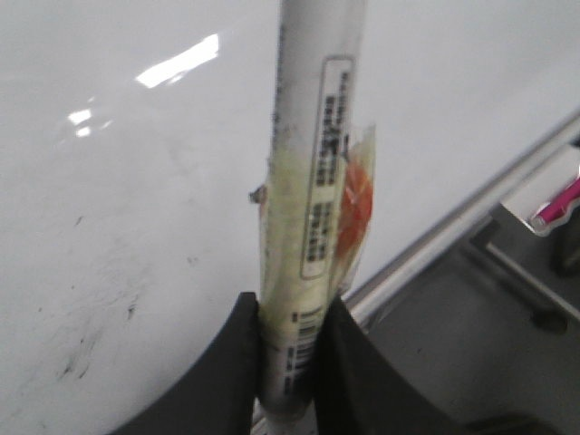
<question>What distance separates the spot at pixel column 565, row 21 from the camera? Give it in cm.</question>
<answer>29.7</answer>
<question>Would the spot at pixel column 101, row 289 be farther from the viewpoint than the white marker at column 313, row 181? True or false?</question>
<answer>true</answer>
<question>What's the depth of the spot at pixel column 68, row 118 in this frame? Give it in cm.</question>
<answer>16.2</answer>
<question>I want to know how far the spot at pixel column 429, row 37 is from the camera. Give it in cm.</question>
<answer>23.8</answer>
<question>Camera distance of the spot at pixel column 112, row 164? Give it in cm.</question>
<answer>17.4</answer>
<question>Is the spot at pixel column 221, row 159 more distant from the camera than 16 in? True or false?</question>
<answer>false</answer>
